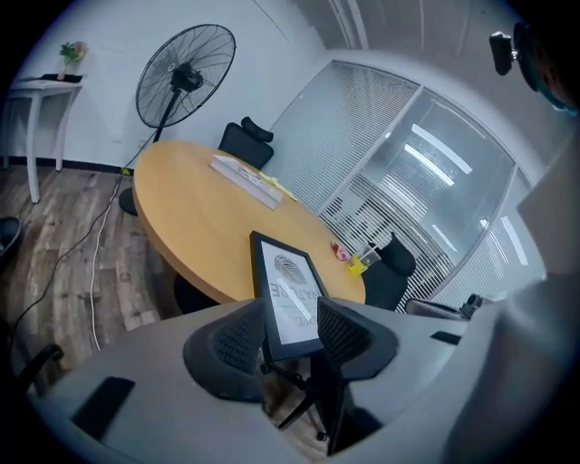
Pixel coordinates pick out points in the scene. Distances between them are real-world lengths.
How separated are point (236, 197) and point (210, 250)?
0.22 meters

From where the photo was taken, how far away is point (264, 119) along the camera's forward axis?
1276 mm

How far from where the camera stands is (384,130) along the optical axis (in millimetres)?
821

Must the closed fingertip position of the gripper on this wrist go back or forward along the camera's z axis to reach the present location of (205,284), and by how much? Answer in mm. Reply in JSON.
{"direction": "forward", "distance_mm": 24}

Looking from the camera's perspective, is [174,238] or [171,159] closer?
[174,238]

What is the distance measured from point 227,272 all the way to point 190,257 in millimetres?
48

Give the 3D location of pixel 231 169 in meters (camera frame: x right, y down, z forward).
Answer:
(-0.193, -0.203, 0.402)

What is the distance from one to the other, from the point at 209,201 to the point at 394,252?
2.932ft

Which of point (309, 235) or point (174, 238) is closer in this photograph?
point (174, 238)

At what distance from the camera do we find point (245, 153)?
1160 millimetres

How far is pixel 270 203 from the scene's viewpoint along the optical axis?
0.44m

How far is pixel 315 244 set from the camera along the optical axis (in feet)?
1.56

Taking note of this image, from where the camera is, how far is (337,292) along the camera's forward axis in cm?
31.2

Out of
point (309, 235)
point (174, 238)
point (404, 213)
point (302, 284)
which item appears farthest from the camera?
point (404, 213)

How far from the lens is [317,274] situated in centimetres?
28.9

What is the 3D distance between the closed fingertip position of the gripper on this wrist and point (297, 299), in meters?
0.10

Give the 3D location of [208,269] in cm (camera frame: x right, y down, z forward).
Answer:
(-9.8, 4.6, 14.7)

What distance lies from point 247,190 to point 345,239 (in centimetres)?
83.7

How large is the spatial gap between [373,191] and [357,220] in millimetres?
256

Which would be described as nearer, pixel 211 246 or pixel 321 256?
pixel 211 246

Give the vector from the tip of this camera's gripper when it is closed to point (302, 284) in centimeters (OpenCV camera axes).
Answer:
(1.2, 4.0, 12.1)

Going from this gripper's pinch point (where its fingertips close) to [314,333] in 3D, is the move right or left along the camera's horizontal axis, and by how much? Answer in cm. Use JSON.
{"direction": "right", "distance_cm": 2.4}

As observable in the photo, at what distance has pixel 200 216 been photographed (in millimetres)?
204

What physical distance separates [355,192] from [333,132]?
59.2cm

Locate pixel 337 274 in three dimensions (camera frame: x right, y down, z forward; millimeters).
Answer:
(145, 133, 400)

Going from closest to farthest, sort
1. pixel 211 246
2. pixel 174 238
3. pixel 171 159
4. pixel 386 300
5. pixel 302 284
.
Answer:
pixel 174 238 < pixel 211 246 < pixel 302 284 < pixel 171 159 < pixel 386 300

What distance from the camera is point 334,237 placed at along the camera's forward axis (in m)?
0.81
